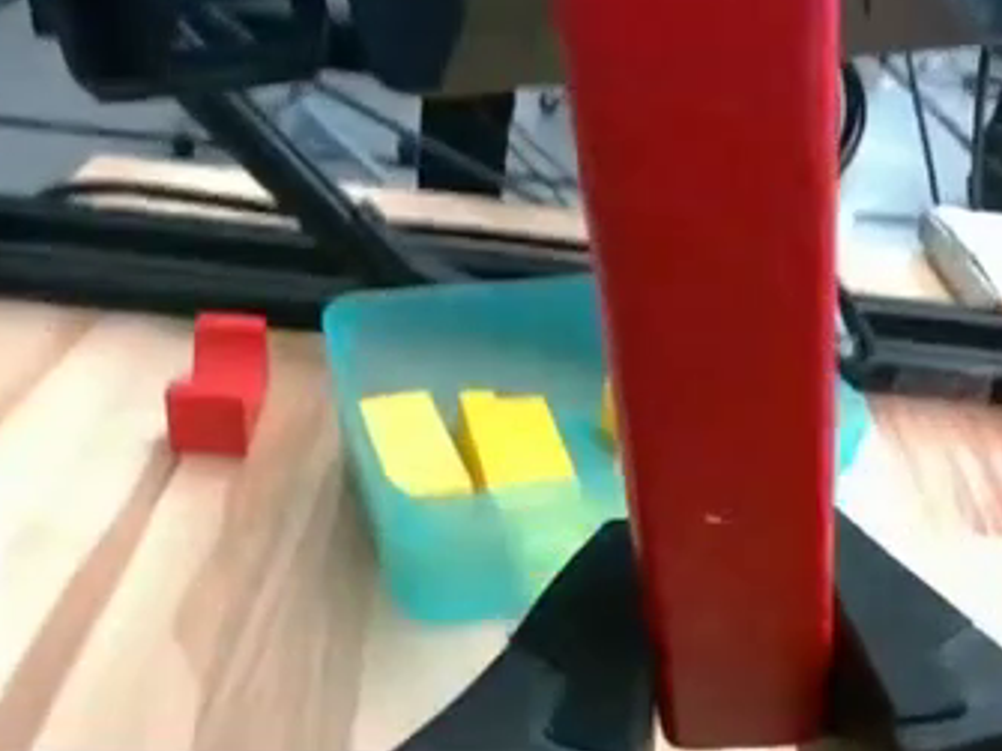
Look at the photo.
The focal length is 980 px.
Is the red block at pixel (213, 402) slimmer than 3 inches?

Yes

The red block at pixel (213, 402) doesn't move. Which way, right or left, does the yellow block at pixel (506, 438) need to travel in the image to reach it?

Left

